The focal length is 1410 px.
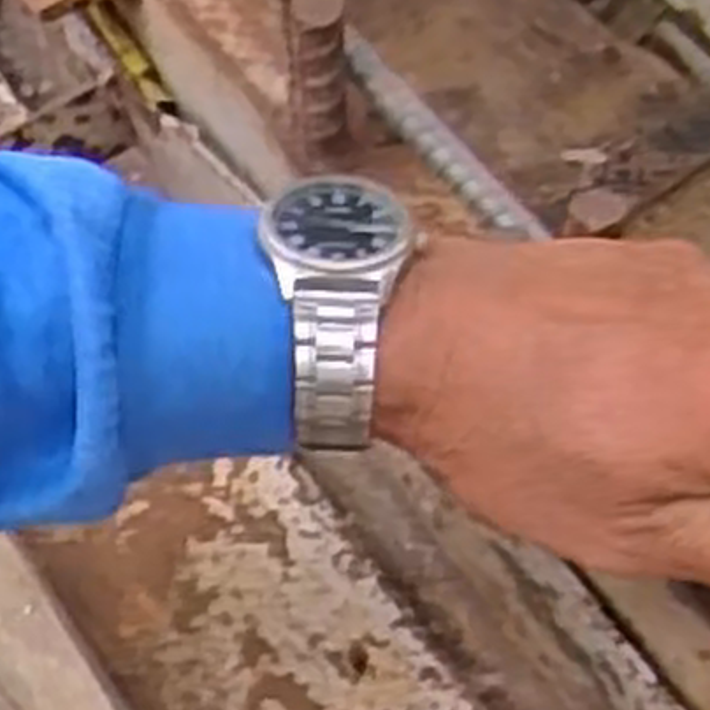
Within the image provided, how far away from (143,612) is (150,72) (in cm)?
21.5

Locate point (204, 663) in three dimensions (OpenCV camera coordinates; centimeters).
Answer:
(-5.0, 10.3, 47.2)

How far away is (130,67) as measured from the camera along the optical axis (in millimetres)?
575

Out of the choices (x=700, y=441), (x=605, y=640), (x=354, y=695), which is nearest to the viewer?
(x=700, y=441)

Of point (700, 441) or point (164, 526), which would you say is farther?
point (164, 526)

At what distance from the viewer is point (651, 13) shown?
138.5 centimetres

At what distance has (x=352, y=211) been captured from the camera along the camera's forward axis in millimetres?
343

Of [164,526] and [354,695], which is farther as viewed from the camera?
[164,526]

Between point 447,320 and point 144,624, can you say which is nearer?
point 447,320

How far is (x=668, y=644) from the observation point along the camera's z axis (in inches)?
15.40

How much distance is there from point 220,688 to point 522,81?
2.830ft

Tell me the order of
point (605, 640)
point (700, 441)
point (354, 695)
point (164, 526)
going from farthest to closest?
point (164, 526) → point (354, 695) → point (605, 640) → point (700, 441)

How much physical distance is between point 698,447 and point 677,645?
9.3 centimetres

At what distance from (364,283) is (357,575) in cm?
18.0

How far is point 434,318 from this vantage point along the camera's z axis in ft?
1.096

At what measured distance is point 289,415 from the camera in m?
0.341

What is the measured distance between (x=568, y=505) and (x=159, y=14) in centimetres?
29.4

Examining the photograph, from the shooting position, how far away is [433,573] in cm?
50.7

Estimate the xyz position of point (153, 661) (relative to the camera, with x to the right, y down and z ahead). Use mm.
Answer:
(-67, 103, 476)

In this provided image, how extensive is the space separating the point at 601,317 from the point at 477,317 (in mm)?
30

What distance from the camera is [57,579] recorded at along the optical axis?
496 millimetres

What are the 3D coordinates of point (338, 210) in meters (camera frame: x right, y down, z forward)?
(-0.004, -0.035, 0.343)

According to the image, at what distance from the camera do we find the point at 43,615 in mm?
1407
